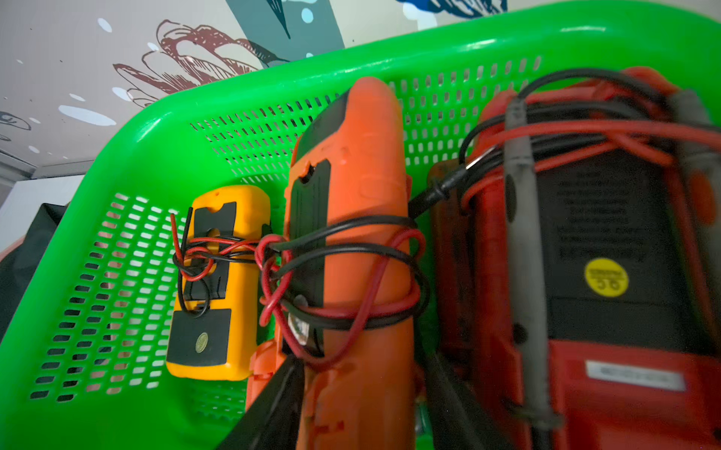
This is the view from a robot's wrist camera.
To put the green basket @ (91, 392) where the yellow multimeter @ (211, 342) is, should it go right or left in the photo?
Right
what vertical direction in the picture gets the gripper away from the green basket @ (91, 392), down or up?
Up
